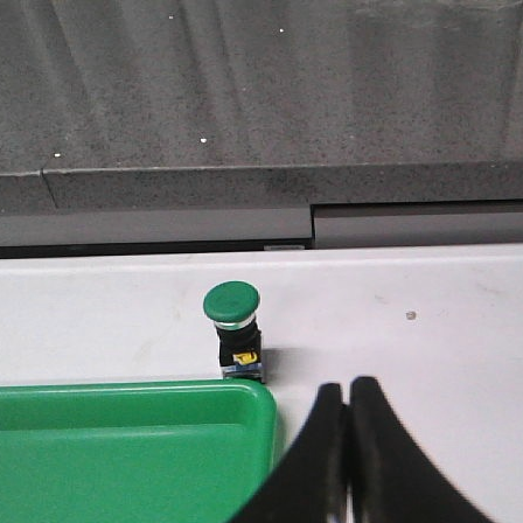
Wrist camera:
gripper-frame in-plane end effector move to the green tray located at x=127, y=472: 14.7 cm left and 19.1 cm down
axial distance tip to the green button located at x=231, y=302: 26.0 cm
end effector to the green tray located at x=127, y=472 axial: 21.3 cm
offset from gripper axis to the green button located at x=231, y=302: 8.1 cm left and 9.0 cm down
